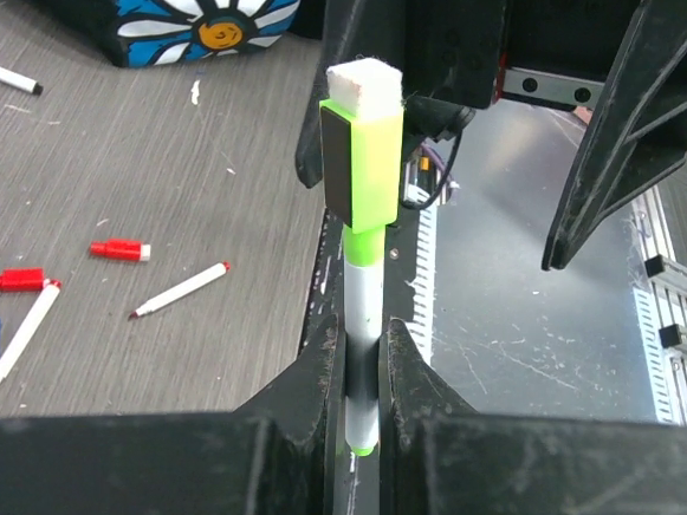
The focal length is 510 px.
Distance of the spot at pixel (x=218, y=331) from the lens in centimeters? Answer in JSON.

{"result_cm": 40.5}

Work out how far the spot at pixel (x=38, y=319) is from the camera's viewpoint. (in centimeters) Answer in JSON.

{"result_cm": 34.4}

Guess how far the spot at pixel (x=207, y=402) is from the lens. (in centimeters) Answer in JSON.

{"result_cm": 37.6}

